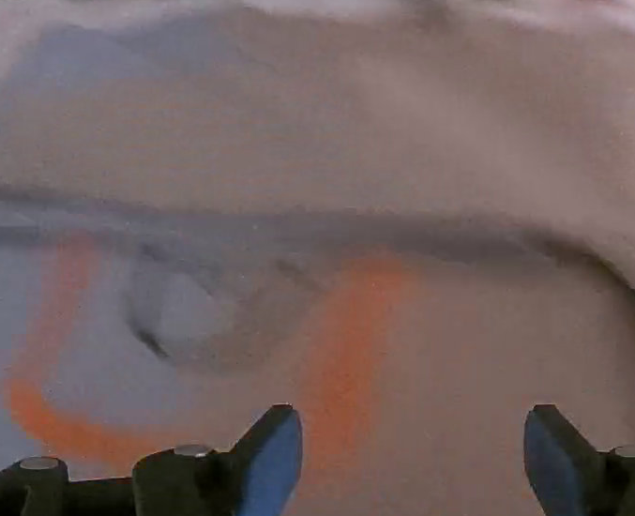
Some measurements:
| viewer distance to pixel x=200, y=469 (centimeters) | 9.5 |
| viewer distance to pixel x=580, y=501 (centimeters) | 8.5 |
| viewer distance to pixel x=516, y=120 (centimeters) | 30.4 |
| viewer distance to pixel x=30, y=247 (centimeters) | 30.5 |
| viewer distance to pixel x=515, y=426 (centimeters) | 20.4 |
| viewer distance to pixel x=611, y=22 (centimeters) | 36.5 |
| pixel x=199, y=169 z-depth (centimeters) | 31.5 |
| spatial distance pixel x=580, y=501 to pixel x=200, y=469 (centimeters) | 5.3 |
